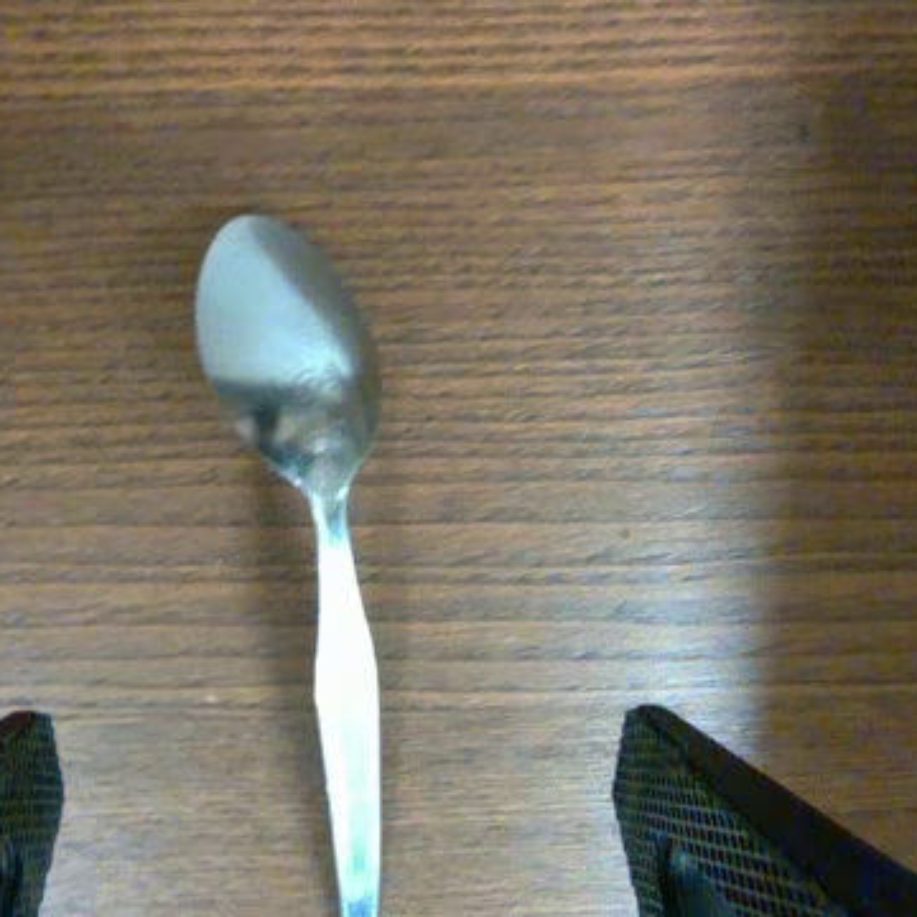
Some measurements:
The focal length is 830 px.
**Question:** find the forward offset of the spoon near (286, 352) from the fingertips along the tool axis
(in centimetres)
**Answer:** Around 4.8 centimetres to go.

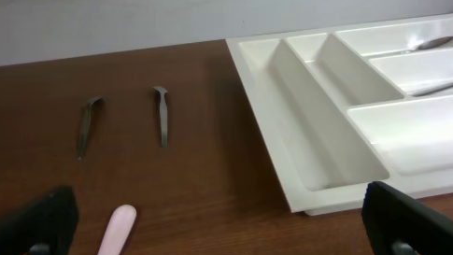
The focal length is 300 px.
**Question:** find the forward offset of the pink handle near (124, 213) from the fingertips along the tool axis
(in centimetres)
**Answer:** Around 13.0 centimetres to go.

